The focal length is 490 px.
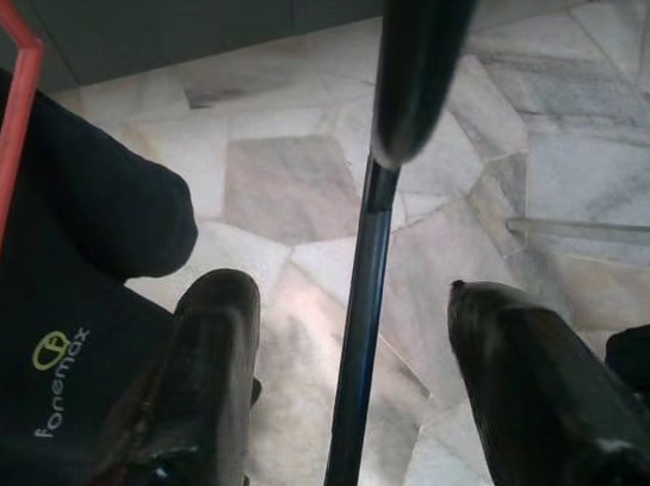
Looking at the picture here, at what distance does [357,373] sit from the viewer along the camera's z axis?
96 millimetres

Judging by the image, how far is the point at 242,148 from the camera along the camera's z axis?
1.01 m

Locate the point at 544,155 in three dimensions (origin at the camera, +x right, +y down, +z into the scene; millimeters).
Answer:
(455, -181, 1011)

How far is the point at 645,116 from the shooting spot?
1058mm

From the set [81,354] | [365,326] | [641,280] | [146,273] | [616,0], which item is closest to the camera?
[365,326]

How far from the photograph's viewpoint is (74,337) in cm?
30.2

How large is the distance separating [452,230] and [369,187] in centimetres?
87.0

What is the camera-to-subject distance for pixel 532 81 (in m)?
1.10

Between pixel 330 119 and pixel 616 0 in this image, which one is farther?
pixel 616 0

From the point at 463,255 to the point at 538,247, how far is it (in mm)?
145

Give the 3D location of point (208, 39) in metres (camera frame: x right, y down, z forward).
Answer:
(-0.198, -0.345, 0.812)

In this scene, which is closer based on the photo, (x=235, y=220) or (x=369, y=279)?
(x=369, y=279)

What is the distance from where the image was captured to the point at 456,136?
103.1cm

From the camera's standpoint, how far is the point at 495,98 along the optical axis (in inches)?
42.37

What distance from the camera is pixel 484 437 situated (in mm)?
82

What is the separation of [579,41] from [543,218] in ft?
1.67

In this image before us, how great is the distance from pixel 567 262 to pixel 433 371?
335mm
